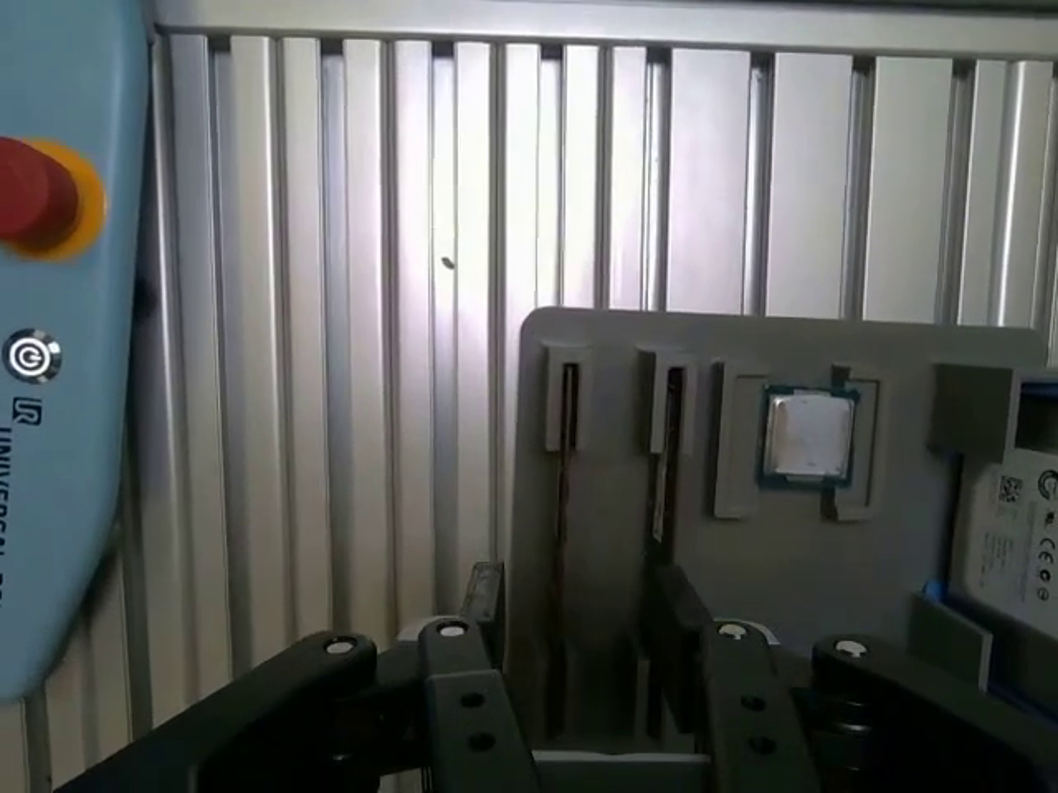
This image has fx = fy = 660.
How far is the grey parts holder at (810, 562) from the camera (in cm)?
26.1
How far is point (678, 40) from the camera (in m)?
0.239
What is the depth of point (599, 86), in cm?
24.0
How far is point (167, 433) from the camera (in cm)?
24.4
